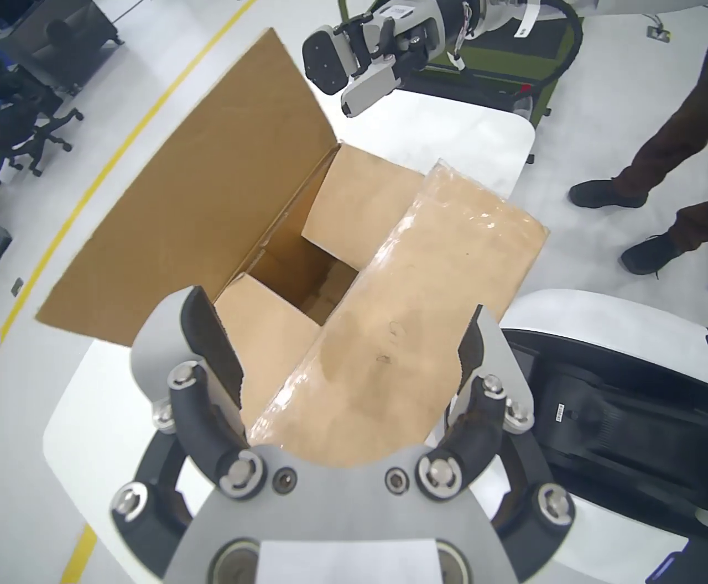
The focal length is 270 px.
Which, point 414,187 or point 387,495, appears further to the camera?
point 414,187

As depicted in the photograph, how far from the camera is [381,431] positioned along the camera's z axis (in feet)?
0.687

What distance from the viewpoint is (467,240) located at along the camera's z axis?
0.228 metres

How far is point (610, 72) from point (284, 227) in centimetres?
187.6

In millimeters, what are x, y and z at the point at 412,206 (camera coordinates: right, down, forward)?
(63, -82, 242)

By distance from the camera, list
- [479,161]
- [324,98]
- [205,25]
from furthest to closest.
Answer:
[205,25], [324,98], [479,161]

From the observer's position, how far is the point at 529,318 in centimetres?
62.1

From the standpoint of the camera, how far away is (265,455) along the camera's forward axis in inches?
2.46

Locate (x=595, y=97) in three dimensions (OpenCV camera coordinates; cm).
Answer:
(116.2, -91.4, 109.2)

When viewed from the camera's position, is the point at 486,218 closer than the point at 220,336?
No

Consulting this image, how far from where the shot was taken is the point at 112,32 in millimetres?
2399

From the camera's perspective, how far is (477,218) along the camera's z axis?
9.04 inches

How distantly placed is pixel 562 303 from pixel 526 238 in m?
0.539

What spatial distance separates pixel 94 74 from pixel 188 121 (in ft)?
12.940

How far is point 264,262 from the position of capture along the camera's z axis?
0.305 meters

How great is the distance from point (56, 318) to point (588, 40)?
227.7cm

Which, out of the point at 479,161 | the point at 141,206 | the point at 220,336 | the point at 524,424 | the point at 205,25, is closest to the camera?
the point at 524,424

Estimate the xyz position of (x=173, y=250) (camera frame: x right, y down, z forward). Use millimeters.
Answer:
(-148, -39, 224)

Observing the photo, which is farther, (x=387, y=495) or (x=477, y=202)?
(x=477, y=202)

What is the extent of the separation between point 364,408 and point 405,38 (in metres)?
0.314

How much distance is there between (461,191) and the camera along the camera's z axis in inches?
9.28

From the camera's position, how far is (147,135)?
72.71 inches

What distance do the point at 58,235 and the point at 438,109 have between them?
100.24 inches
